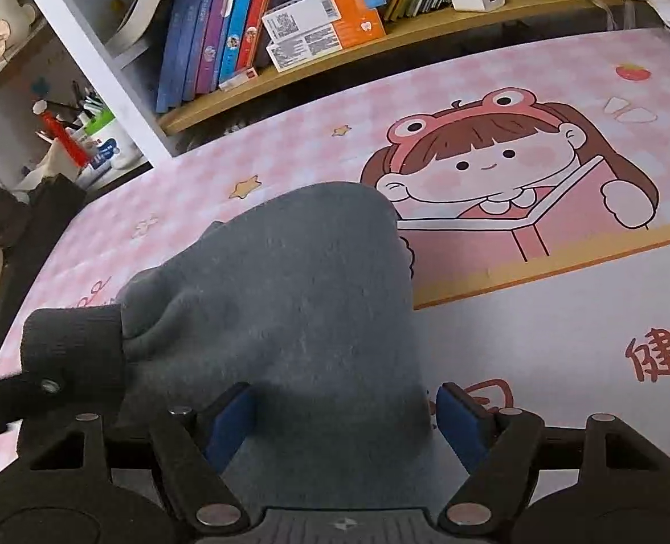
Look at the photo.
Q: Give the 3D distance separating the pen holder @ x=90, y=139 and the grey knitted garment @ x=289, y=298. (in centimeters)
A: approximately 65 cm
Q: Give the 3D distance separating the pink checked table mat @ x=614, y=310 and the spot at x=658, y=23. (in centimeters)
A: approximately 46 cm
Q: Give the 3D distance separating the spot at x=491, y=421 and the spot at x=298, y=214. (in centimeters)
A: approximately 11 cm
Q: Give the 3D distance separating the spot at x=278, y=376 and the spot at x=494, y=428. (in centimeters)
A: approximately 7 cm
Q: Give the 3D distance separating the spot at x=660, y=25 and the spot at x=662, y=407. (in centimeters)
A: approximately 50 cm
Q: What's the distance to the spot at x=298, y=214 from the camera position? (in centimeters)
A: approximately 17 cm
